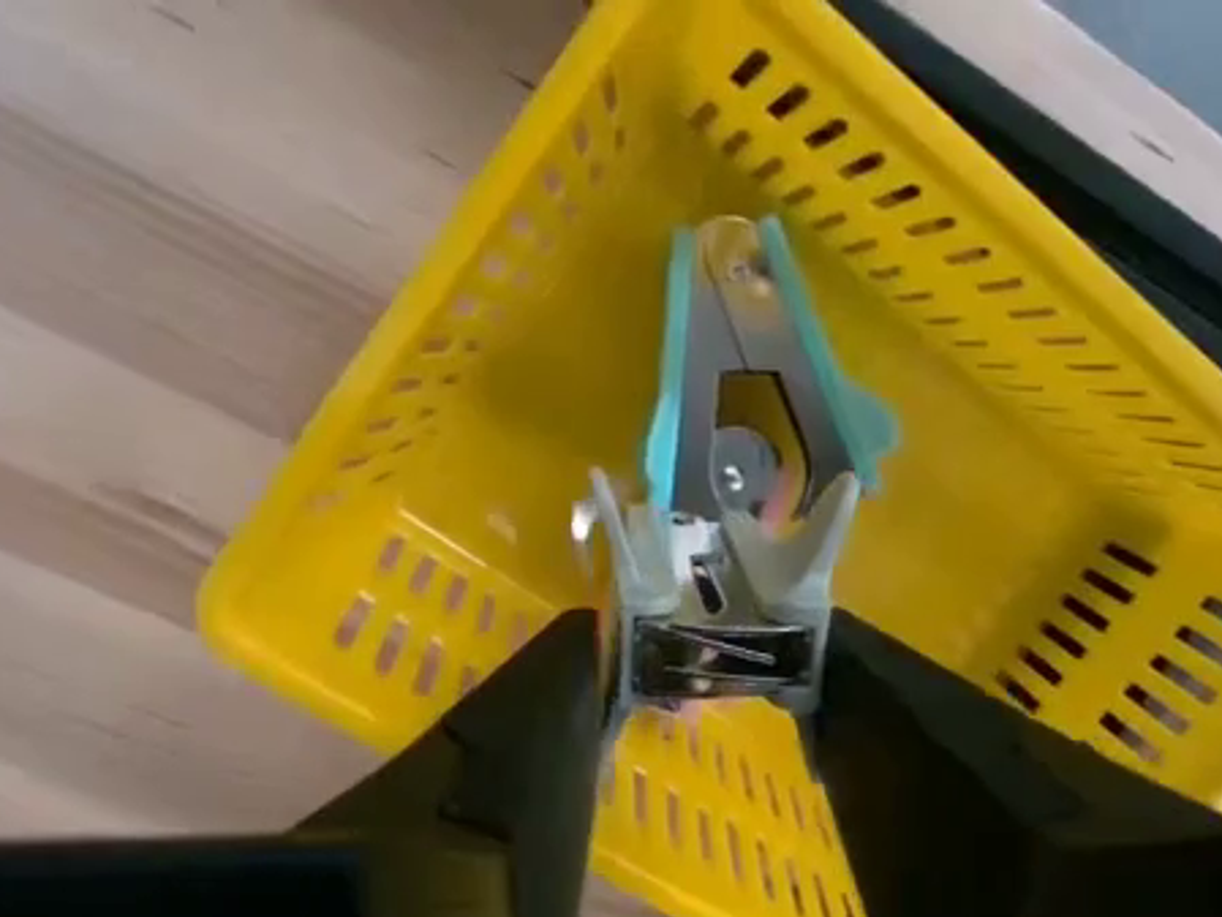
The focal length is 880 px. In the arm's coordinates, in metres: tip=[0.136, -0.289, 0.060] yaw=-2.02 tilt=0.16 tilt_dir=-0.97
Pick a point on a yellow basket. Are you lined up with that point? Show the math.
Yellow basket: pixel (453, 463)
Where the gripper would land: (716, 641)
Error right in the picture ≈ -0.039 m
Error up in the picture ≈ 0.010 m
Picture right, in the arm's axes = (cos(yaw), sin(yaw)) = (cos(-2.02), sin(-2.02)) = (-0.434, -0.901)
Picture up, in the arm's axes = (-sin(yaw), cos(yaw)) = (0.901, -0.434)
Move = error right * picture right + error up * picture up = -0.039 * (-0.434, -0.901) + 0.010 * (0.901, -0.434) = (0.026, 0.031) m
Goal = tip + move = (0.136, -0.289) + (0.026, 0.031) = (0.162, -0.258) m
Distance to move = sqrt(0.026^2 + 0.031^2) = 0.040 m
Lined up (within 0.02 m)? 0.040 >= 0.02, so no
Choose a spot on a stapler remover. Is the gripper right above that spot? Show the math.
Stapler remover: pixel (703, 632)
Where the gripper would land: (716, 641)
Error right in the picture ≈ -0.003 m
Error up in the picture ≈ 0.007 m
Picture right, in the arm's axes = (cos(yaw), sin(yaw)) = (cos(-2.02), sin(-2.02)) = (-0.434, -0.901)
Picture up, in the arm's axes = (-sin(yaw), cos(yaw)) = (0.901, -0.434)
Move = error right * picture right + error up * picture up = -0.003 * (-0.434, -0.901) + 0.007 * (0.901, -0.434) = (0.008, 0.000) m
Goal = tip + move = (0.136, -0.289) + (0.008, 0.000) = (0.144, -0.289) m
Distance to move = sqrt(0.008^2 + 0.000^2) = 0.008 m
Lined up (within 0.02 m)? 0.008 < 0.02, so yes
